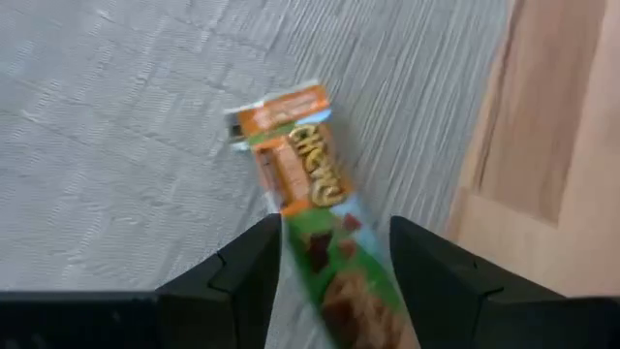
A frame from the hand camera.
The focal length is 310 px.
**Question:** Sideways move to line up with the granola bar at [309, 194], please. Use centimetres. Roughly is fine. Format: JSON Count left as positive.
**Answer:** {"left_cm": 1}

